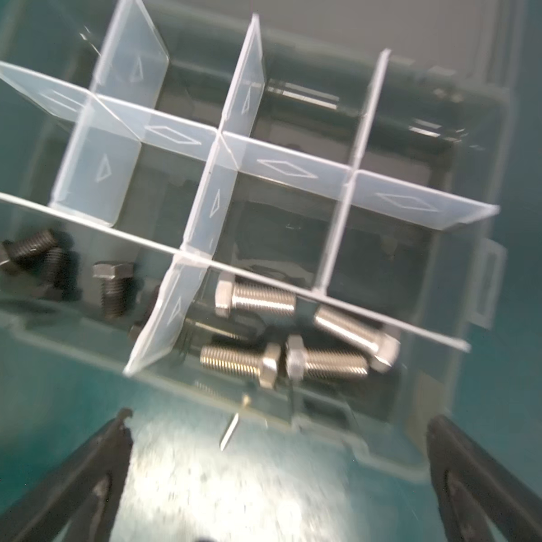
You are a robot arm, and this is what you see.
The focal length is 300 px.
To push the thin screw at (373,341) off the farther of the photo's left and right edges, which side of it do I poke, left or right? -> Right
In the camera's view, which direction should the gripper travel to get farther from the thin screw at (373,341), left or right? -> Left
